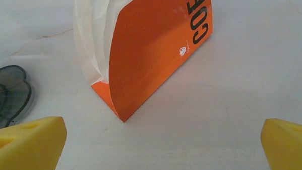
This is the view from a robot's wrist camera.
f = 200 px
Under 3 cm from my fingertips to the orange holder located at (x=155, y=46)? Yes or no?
no
